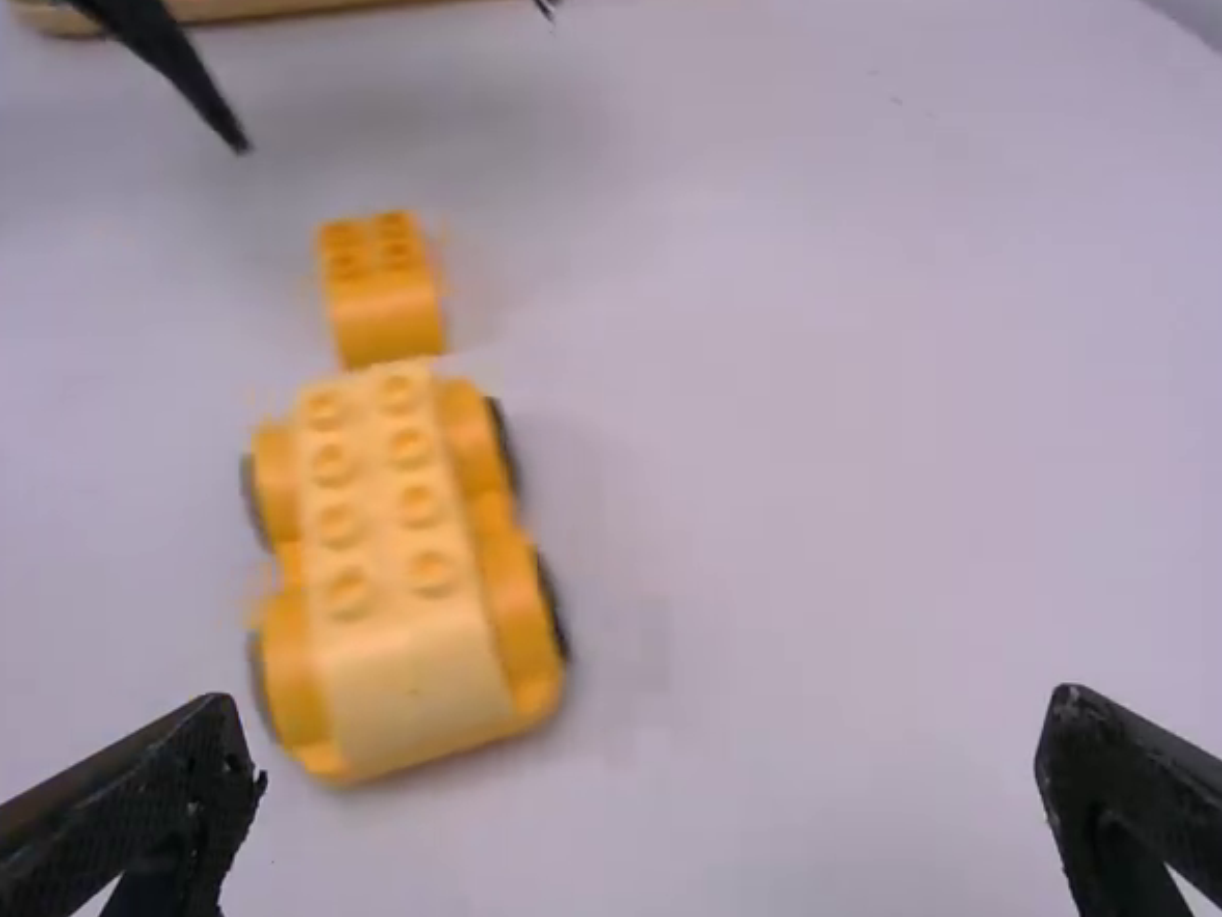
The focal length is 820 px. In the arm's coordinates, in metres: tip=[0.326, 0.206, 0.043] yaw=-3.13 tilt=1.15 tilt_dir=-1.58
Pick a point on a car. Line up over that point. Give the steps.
Car: at (399, 573)
Spot straight below the gripper: (634, 890)
Gap right in the picture: about -0.046 m
Gap up in the picture: about 0.048 m
Picture right, in the arm's axes = (cos(yaw), sin(yaw)) = (cos(-3.13), sin(-3.13)) = (-1.000, -0.012)
Picture up, in the arm's axes = (-sin(yaw), cos(yaw)) = (0.012, -1.000)
Move = gap right * picture right + gap up * picture up = -0.046 * (-1.000, -0.012) + 0.048 * (0.012, -1.000) = (0.047, -0.047) m
Target = tip + move = (0.326, 0.206) + (0.047, -0.047) = (0.373, 0.159) m
Length of the move = sqrt(0.047^2 + (-0.047)^2) = 0.066 m
Lined up to begin with (within 0.02 m)? 0.066 >= 0.02, so no
